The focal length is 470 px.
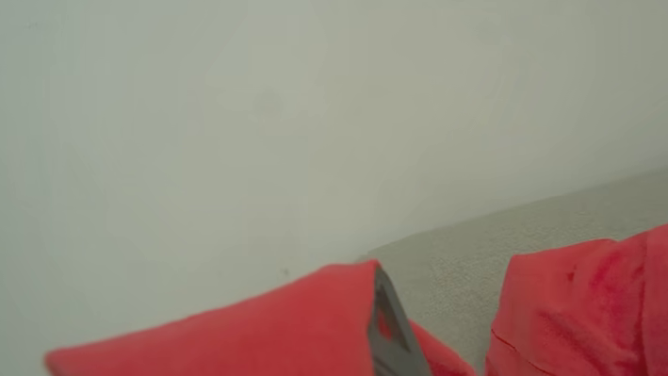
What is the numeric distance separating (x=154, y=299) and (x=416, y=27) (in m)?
0.47

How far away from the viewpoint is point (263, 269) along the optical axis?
0.61m

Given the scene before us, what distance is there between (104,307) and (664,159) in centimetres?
80.1

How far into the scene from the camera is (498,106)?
58.2 cm

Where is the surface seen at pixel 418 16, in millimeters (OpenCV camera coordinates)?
(95, -188, 538)

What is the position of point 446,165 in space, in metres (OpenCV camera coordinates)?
(0.146, -0.030, 0.598)

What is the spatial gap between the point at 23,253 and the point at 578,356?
2.018 ft

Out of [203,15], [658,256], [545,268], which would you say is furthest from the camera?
[203,15]

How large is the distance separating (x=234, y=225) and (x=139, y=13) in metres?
0.24

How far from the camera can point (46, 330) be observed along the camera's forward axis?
1.984 ft

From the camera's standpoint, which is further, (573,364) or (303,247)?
(303,247)

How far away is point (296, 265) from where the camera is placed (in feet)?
2.02

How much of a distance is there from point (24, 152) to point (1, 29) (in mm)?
122

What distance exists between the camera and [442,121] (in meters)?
0.58

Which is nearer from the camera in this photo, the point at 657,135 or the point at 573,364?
the point at 573,364

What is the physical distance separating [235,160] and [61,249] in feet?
0.78

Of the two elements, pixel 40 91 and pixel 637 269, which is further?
pixel 40 91

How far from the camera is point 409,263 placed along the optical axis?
0.43 m

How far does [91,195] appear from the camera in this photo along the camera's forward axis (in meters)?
0.56

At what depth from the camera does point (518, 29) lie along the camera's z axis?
0.56m

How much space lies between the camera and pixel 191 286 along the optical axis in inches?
23.99

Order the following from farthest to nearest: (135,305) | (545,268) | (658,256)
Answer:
1. (135,305)
2. (545,268)
3. (658,256)

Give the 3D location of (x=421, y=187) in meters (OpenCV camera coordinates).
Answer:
(0.116, -0.003, 0.604)
